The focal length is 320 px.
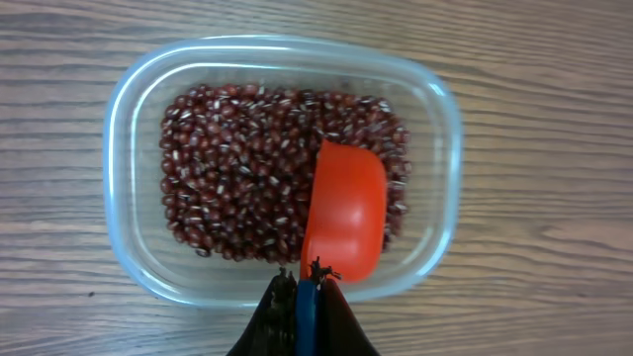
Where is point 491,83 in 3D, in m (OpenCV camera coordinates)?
(0.131, -0.069, 0.236)

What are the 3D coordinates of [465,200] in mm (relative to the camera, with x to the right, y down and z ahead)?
(115, 18, 244)

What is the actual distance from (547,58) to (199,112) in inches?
10.12

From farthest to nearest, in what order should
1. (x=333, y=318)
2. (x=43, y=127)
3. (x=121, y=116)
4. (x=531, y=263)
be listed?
1. (x=531, y=263)
2. (x=43, y=127)
3. (x=121, y=116)
4. (x=333, y=318)

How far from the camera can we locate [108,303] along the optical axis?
201mm

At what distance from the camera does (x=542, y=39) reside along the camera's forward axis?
0.241 meters

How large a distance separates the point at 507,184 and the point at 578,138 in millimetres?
73

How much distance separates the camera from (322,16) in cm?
20.6

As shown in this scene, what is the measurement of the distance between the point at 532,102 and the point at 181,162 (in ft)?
0.836

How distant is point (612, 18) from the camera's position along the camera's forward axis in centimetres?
25.1

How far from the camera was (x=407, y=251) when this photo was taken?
23.8cm

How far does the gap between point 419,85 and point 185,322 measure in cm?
20.4

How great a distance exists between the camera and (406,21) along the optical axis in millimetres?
217

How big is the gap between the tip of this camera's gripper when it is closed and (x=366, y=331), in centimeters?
17.1

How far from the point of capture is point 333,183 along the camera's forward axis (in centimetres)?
13.3

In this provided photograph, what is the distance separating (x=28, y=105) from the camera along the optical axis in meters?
0.179

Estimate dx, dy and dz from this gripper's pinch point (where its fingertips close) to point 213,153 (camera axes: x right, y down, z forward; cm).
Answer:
(-5.1, -4.7, 6.9)

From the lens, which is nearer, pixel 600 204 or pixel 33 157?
pixel 33 157

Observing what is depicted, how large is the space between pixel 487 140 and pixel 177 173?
21.6cm

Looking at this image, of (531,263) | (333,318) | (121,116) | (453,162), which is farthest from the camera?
(531,263)

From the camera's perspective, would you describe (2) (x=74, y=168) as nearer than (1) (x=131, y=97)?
No

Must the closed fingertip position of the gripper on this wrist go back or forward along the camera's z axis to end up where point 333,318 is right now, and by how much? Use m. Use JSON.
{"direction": "back", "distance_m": 0.028}

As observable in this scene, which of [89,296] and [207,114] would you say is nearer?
[207,114]

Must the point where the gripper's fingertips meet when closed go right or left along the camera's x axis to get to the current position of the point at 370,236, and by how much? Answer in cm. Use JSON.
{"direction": "right", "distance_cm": 2.3}

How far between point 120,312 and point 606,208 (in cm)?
38.6

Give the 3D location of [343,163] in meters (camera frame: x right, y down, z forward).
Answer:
(0.013, -0.006, 0.138)

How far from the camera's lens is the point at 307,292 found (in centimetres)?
8.0
